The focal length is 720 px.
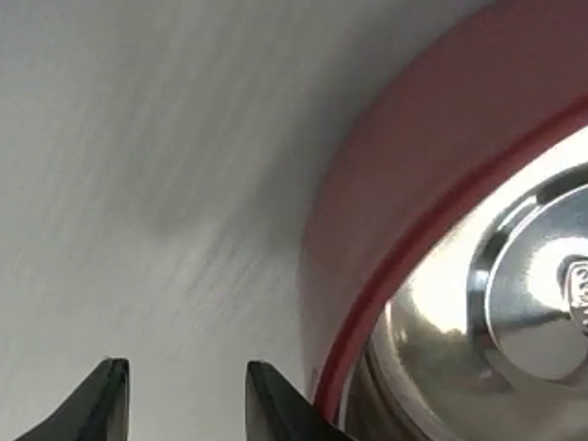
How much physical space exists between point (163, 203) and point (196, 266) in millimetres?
18

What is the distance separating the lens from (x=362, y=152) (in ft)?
0.51

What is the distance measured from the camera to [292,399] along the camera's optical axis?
0.389 ft

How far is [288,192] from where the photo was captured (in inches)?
6.85

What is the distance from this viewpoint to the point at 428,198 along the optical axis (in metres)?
0.12

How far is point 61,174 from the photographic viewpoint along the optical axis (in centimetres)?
17.1

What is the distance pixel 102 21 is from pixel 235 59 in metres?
0.03

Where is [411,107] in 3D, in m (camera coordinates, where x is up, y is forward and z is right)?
(0.021, 0.146, 0.022)

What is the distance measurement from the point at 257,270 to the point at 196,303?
1.9 centimetres

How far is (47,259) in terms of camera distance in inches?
7.06

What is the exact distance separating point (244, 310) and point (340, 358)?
0.234ft

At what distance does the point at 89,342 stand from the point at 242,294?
0.04 meters

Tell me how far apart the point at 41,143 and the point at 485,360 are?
122 mm

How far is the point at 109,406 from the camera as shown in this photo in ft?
0.37

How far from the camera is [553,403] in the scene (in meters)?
0.19

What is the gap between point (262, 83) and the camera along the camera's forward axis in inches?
6.45

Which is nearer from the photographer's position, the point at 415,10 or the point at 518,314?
the point at 415,10

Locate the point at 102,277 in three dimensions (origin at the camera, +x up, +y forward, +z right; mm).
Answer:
(-15, 182, -49)

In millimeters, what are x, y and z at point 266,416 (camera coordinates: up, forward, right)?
(-31, 114, -4)

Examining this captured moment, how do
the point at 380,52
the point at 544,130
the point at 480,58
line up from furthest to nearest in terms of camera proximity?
1. the point at 380,52
2. the point at 480,58
3. the point at 544,130

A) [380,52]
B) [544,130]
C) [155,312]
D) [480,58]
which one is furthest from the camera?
[155,312]

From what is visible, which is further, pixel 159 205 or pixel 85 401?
pixel 159 205

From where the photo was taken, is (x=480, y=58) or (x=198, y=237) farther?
(x=198, y=237)
